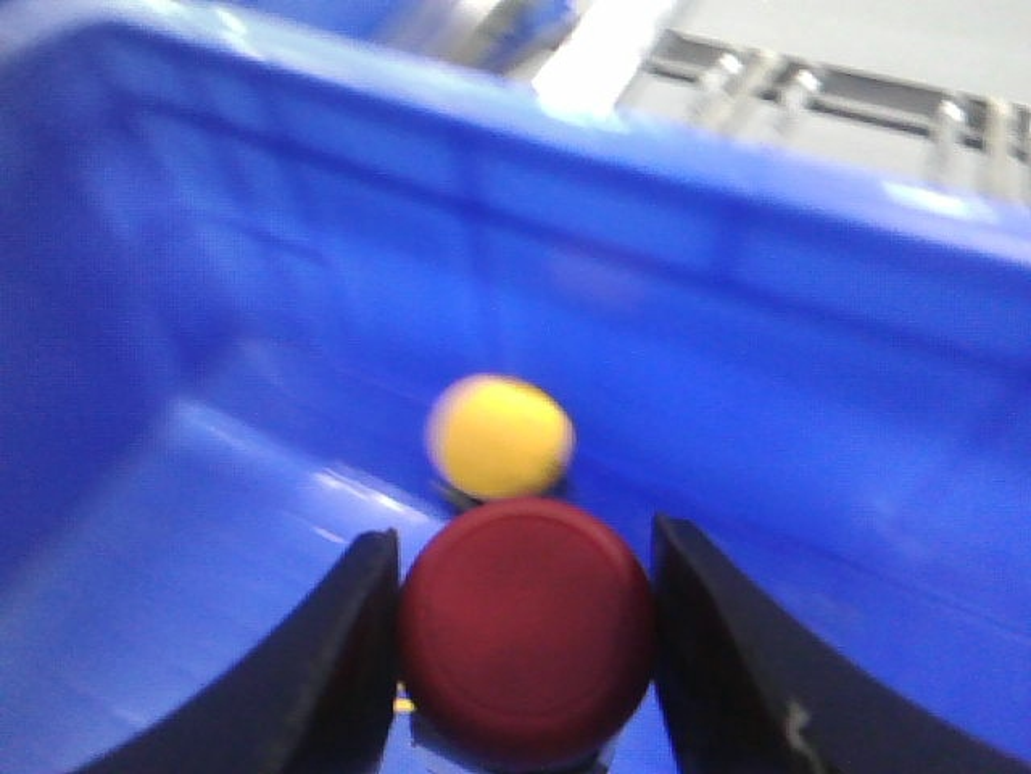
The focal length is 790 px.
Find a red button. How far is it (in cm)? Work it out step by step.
Location: (527, 620)
Endpoints: (400, 634), (653, 634)
Span in pixels = 653 - 400 = 253 px
Actual span ~ 3.2 cm
Distance from the camera = focal length * actual span / span in pixels = 790 * 3.2 / 253 = 10.0 cm
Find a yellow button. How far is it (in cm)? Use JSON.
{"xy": [500, 434], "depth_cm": 22.8}
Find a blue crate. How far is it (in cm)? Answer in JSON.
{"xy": [274, 229], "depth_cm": 27.2}
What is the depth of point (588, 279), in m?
0.213
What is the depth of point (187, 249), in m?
0.300
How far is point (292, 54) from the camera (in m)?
0.207
